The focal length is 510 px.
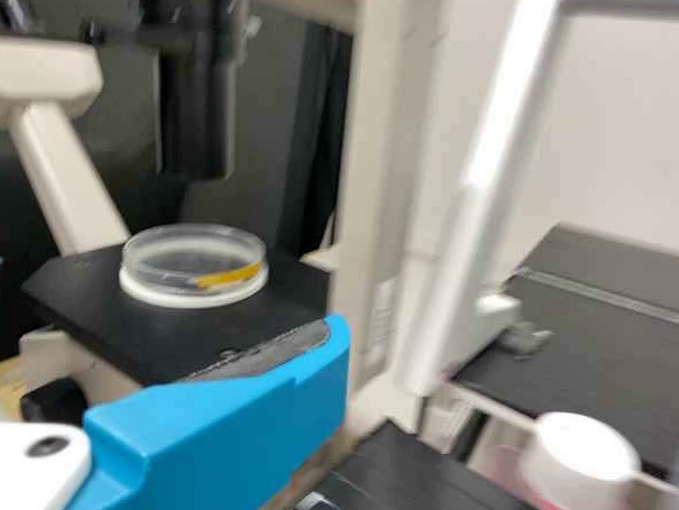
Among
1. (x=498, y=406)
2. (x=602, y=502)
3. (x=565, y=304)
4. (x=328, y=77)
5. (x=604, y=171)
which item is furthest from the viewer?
(x=328, y=77)

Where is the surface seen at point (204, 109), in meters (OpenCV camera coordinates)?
(-0.081, -0.087, 0.310)

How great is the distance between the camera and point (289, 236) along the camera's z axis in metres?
1.376

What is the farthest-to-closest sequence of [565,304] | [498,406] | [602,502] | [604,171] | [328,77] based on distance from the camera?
[328,77]
[604,171]
[565,304]
[498,406]
[602,502]

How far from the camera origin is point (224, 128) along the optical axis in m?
0.324

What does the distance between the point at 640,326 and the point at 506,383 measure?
0.197m

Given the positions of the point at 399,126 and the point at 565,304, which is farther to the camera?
the point at 565,304

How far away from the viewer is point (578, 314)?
455mm

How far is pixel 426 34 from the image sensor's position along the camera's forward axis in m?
0.247

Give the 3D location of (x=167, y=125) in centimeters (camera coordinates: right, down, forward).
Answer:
(-10.3, -7.8, 31.3)

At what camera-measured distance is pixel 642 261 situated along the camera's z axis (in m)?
0.626

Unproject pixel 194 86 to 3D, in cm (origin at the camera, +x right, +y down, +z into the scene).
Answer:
(-8.5, -9.8, 30.4)

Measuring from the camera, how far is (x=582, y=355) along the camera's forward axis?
15.11 inches

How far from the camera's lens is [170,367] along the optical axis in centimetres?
26.2

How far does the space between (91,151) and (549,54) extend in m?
0.752

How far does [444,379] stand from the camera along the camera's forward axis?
31.5 cm

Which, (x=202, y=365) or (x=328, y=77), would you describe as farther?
(x=328, y=77)

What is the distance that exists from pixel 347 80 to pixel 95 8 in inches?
25.28

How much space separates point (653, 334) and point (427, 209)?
670mm

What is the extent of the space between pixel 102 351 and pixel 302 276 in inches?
5.95

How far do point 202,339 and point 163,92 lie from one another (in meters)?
0.147

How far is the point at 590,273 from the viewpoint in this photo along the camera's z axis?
0.566 m

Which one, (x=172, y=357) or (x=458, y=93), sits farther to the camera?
(x=458, y=93)
